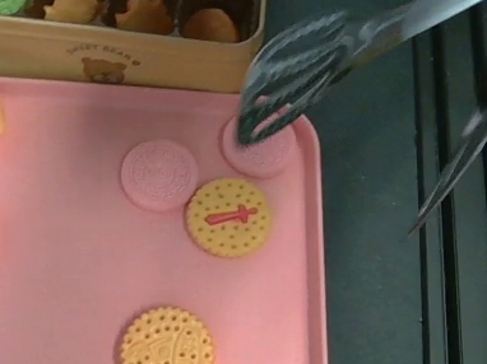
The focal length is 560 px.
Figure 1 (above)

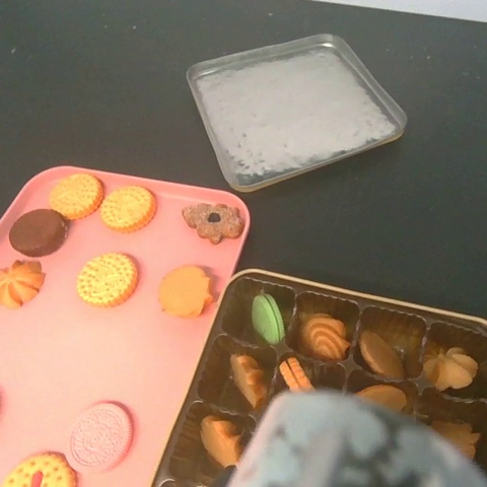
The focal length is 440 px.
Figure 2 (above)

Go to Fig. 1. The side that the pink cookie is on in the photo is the left.
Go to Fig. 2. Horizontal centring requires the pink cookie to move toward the right.
